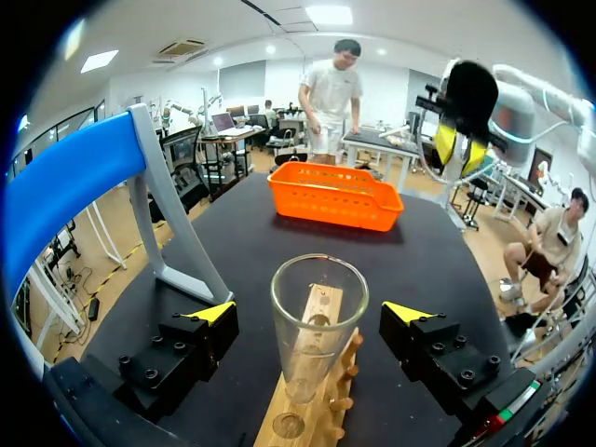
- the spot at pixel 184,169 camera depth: 1.1 metres
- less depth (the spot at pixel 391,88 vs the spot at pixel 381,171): The spot at pixel 381,171
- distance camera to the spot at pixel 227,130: 1.8 metres
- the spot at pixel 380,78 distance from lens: 3.5 metres
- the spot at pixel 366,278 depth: 0.3 metres
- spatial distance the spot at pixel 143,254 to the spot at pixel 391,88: 5.7 metres
